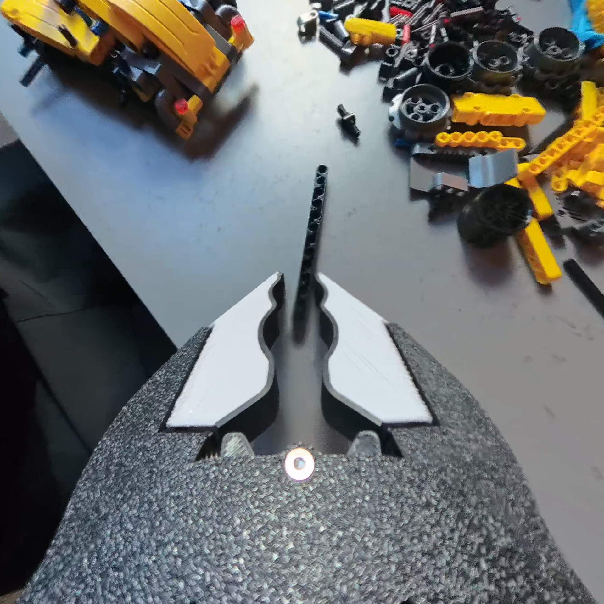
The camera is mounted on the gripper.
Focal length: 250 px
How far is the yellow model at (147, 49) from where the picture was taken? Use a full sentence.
Along the camera's viewing axis, the yellow model at (147, 49) is 5.8 inches out.
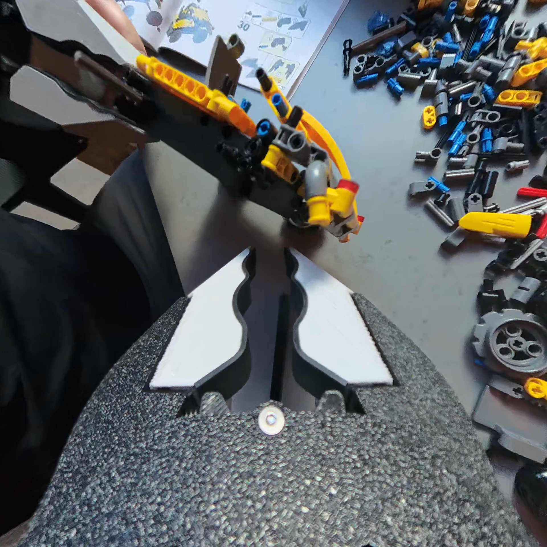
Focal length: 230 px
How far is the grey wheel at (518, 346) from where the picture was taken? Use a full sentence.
Along the camera's viewing axis, the grey wheel at (518, 346) is 5.4 inches out.
